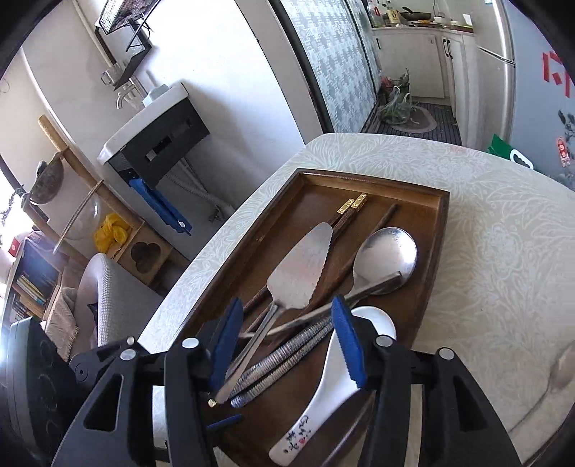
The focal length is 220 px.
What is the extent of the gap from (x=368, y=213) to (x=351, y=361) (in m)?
0.155

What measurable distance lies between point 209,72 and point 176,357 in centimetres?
74.5

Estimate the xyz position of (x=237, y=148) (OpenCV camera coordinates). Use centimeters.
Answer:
(-19.2, -36.1, 78.3)

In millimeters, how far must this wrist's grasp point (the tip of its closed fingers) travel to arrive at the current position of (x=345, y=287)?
61

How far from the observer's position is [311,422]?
0.343ft

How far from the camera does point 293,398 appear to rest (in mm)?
131

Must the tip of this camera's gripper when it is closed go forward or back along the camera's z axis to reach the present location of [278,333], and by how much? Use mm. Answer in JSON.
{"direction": "forward", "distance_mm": 28}

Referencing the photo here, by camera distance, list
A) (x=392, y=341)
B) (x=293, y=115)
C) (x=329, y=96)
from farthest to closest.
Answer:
(x=329, y=96) > (x=293, y=115) > (x=392, y=341)

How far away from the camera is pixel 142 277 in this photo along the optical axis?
3.082 feet

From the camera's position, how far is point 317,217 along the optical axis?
0.225m

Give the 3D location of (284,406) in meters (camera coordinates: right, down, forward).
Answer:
(-0.002, 0.120, 0.129)

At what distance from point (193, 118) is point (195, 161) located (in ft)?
1.088

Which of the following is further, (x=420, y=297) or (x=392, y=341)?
(x=420, y=297)

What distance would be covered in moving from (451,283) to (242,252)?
19.5cm

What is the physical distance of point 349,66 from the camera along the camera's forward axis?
0.873 metres

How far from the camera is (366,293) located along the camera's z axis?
14.6 centimetres

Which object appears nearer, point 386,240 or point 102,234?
point 386,240

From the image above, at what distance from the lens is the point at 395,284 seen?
14.2cm

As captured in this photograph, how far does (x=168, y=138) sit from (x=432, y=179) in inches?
32.00

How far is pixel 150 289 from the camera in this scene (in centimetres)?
74.1

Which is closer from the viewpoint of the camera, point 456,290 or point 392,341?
point 392,341

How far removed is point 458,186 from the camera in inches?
7.42

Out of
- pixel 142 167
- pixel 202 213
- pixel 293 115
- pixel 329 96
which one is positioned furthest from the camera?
pixel 202 213

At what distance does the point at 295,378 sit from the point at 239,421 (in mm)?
59

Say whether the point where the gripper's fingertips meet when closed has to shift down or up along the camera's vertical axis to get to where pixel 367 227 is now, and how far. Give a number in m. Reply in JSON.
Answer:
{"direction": "up", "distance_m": 0.050}

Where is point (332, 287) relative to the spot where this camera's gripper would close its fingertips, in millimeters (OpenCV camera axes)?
(35, 0, 43)

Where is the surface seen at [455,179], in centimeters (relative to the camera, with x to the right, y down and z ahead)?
(19.9, -7.4, 19.5)
